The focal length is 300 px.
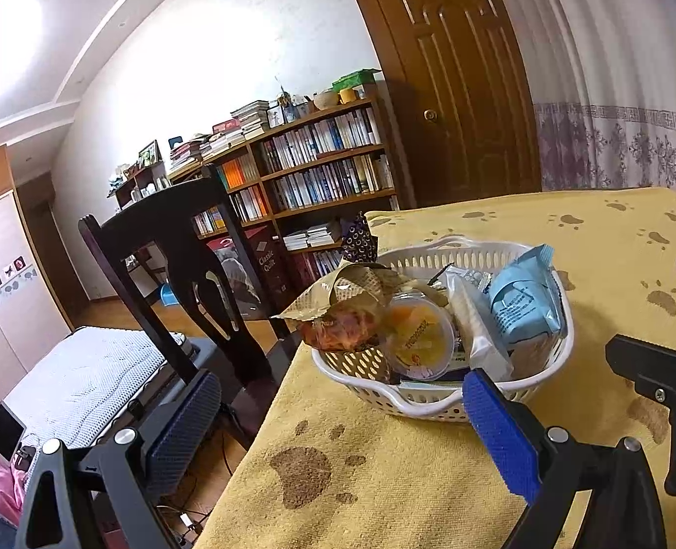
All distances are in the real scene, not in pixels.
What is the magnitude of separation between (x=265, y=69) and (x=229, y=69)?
306 millimetres

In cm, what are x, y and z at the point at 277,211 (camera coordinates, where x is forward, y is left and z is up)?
(192.4, 39.5, 41.2)

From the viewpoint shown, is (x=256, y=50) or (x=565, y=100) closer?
(x=565, y=100)

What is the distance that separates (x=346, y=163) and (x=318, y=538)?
1734 mm

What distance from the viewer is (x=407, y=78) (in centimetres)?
145.2

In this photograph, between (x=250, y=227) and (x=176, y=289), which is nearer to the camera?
(x=176, y=289)

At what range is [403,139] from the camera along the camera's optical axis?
164.4 centimetres

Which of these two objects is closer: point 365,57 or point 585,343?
point 585,343

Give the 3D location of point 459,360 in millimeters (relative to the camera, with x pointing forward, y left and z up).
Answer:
(148, -64, -45)

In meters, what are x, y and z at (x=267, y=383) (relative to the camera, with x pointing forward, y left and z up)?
(0.724, 0.181, -0.275)

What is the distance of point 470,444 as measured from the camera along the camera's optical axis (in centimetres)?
15.8

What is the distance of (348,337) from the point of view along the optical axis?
0.164 meters

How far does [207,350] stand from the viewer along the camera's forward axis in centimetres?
121.6

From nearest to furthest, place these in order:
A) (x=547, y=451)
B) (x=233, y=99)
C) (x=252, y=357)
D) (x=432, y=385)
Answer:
1. (x=547, y=451)
2. (x=432, y=385)
3. (x=252, y=357)
4. (x=233, y=99)

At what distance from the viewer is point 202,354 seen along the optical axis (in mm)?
1191

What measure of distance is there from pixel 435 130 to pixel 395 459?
1.773 metres

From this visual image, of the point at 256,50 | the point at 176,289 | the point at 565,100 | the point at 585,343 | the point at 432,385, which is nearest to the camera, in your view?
the point at 432,385

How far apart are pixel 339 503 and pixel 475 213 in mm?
485

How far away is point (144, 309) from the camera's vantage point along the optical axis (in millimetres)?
507

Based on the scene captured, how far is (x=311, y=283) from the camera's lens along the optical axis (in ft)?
6.846

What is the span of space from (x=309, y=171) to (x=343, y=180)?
22.0 centimetres

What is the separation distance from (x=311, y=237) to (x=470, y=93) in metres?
1.328

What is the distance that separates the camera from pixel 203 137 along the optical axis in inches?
70.67
